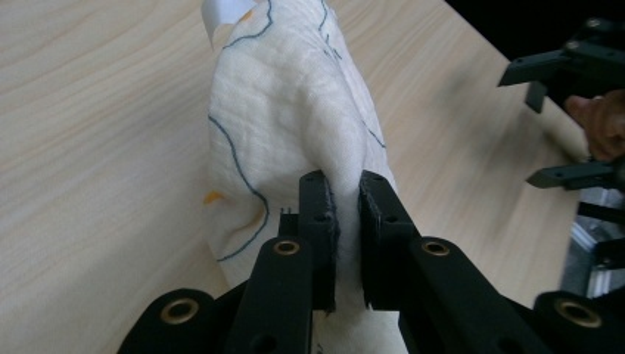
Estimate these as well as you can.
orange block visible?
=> nope
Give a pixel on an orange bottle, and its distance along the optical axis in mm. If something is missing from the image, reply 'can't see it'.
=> can't see it
Using depth, how far is pixel <549, 220> from pixel <566, 188>, in mm? Tell me briefly.
=> 79 millimeters
What's the distance from my viewpoint to the soft cream-white cloth located at <295, 124>, in mm? Tell me briefly. If something is missing from the image, reply 'can't see it'.
=> Depth: 105 millimeters.
For this image, determine the depth of pixel <184, 223>. [mm] Tell me briefly.
=> About 172 millimeters from the camera.
